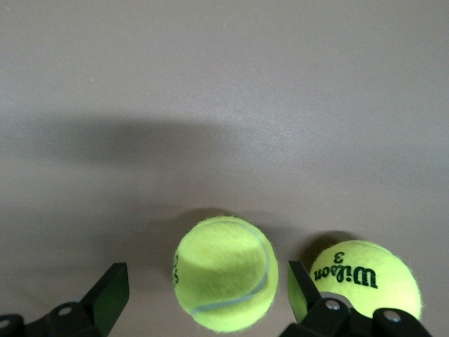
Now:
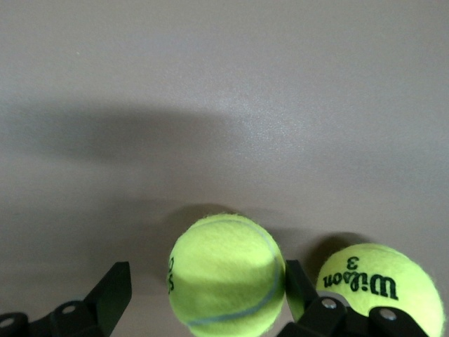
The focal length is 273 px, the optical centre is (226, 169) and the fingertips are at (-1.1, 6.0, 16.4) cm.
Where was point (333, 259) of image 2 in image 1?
[323, 255]
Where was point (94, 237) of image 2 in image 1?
[105, 238]
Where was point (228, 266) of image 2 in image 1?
[223, 260]
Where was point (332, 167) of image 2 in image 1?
[321, 172]
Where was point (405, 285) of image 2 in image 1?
[384, 275]
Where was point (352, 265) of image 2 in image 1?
[338, 259]
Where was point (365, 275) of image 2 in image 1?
[349, 268]
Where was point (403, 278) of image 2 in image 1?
[382, 269]
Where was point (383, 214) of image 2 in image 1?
[369, 213]
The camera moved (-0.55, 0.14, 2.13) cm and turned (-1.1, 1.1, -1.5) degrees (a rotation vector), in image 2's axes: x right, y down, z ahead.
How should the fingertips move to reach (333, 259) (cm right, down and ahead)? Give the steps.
Same point in image 1: (323, 255)
Lens distortion: small
Corrected for the turn = (323, 255) rotated by (1.1, -1.1, 1.5) degrees = (314, 251)
Parallax in x = 314 − 333 = -19 px
Pixels from centre = 314 − 226 = 88 px
Depth = (focal length × move right − pixels from centre × move ahead) / parallax = (273 × (-0.55) − 88 × 2.13) / (-19) = (-150.15 − 187.44) / (-19) = -337.59 / (-19) = 17.8 cm
Right of the camera = (x − centre x) × depth / focal length = (333 − 226) × 17.8 / 273 = 7.0 cm
Down from the camera = (y − centre y) × depth / focal length = (259 − 169) × 17.8 / 273 = 5.9 cm
Offset = (right, down, depth) − fingertips = (7.0, 5.9, 17.8) − (-1.1, 6.0, 16.4) = (8.1, -0.1, 1.4) cm
Between the fingers? no
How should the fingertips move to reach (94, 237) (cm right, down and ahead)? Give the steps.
Same point in image 1: (105, 238)
Lens distortion: small
Corrected for the turn = (105, 238) rotated by (1.1, -1.1, 1.5) degrees = (98, 230)
Parallax in y = 230 − 237 = -7 px, too small to triangulate
Depth ≈ 17.8 cm
Right of the camera = (x − centre x) × depth / focal length = (94 − 226) × 17.8 / 273 = -8.6 cm
Down from the camera = (y − centre y) × depth / focal length = (237 − 169) × 17.8 / 273 = 4.4 cm
Offset = (right, down, depth) − fingertips = (-8.6, 4.4, 17.8) − (-1.1, 6.0, 16.4) = (-7.5, -1.6, 1.4) cm
Between the fingers? no
